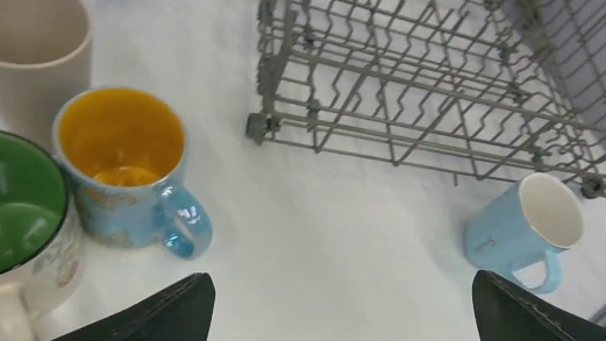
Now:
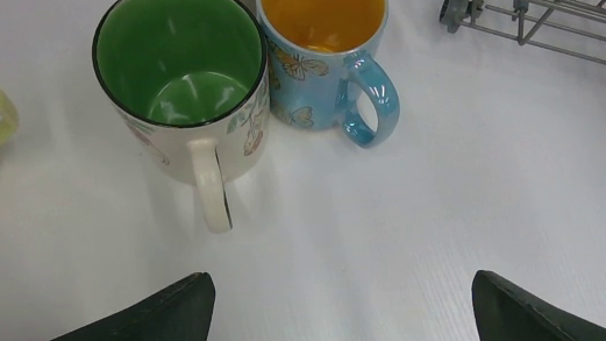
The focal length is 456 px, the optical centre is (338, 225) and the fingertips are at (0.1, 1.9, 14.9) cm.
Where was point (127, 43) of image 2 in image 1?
out of view
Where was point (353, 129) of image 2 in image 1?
[175, 242]
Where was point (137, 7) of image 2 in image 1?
out of view
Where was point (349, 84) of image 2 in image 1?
[163, 206]
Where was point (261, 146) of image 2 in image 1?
[78, 273]
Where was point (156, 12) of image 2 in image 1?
out of view
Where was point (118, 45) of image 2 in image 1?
out of view
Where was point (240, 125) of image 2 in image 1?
[48, 263]
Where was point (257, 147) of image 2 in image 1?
[74, 275]
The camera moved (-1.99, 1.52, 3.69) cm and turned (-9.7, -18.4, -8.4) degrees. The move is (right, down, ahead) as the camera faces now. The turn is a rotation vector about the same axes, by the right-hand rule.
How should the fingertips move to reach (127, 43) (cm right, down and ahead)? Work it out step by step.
In image 1: out of view, so can't triangulate
Depth ≈ 29.3 cm
Right of the camera ≈ -13.8 cm
Down from the camera ≈ -11.8 cm
From the fingertips = (right, down, depth) - fingertips = (-13.8, -11.8, 29.3) - (0.1, 1.9, 14.9) = (-13.9, -13.7, 14.4) cm
Would the fingertips close on that exact spot? no
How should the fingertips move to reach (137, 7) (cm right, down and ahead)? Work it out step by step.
In image 1: out of view, so can't triangulate
Depth ≈ 28.2 cm
Right of the camera ≈ -12.6 cm
Down from the camera ≈ -13.6 cm
From the fingertips = (right, down, depth) - fingertips = (-12.6, -13.6, 28.2) - (0.1, 1.9, 14.9) = (-12.7, -15.5, 13.3) cm
Would the fingertips close on that exact spot? no
